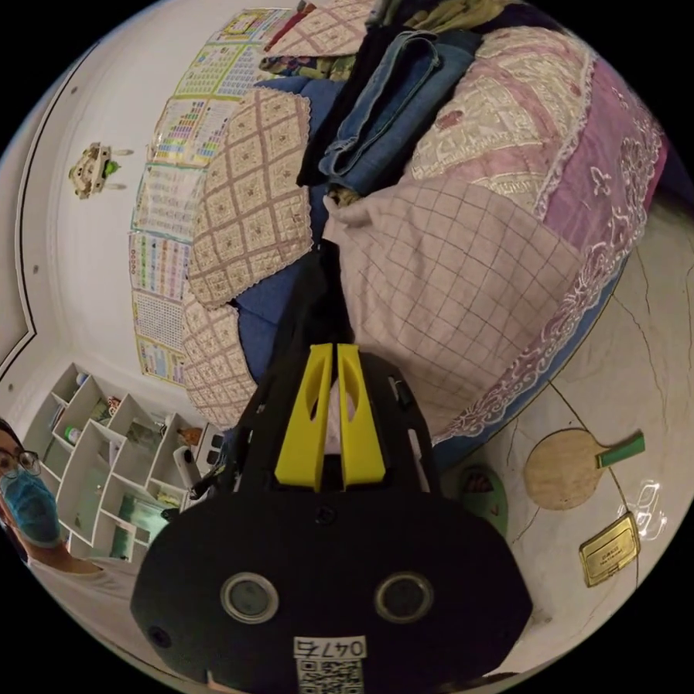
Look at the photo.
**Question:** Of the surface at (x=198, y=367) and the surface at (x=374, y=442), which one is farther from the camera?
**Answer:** the surface at (x=198, y=367)

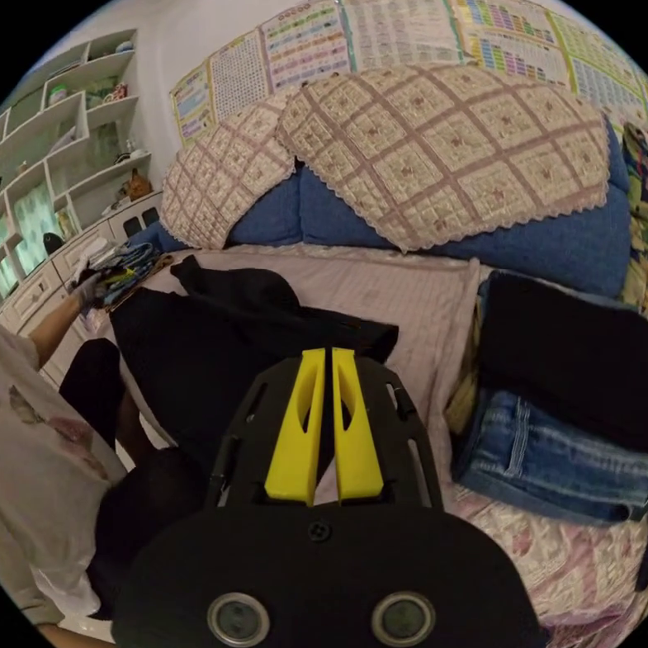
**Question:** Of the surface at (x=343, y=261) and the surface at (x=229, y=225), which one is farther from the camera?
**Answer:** the surface at (x=229, y=225)

